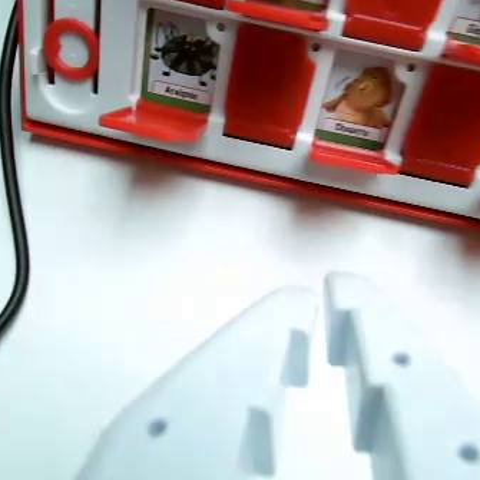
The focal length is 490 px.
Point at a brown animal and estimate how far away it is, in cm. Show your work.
Position in the image: (358, 106)
Endpoints: (356, 123), (358, 74)
Apparent span = √((358 − 356)² + (123 − 74)²) = 49 px
Physical span ≈ 1.6 cm
Depth = focal length × physical span / apparent span = 490 × 1.6 / 49 = 16.0 cm
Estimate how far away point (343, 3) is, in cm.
15.1
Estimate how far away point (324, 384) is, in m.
0.17
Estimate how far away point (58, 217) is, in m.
0.18
